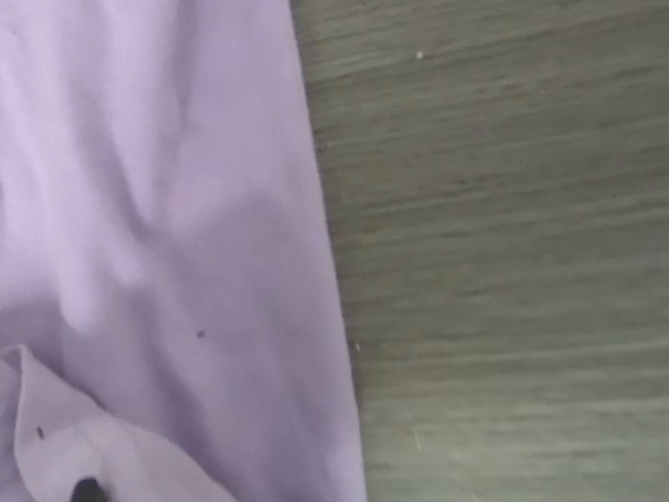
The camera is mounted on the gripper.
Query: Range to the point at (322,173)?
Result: 14.7 cm
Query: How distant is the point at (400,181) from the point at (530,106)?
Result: 3.1 cm
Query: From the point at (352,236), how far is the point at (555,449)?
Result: 5.9 cm
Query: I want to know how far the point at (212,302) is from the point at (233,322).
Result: 0.6 cm
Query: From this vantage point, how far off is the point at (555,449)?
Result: 15.1 cm
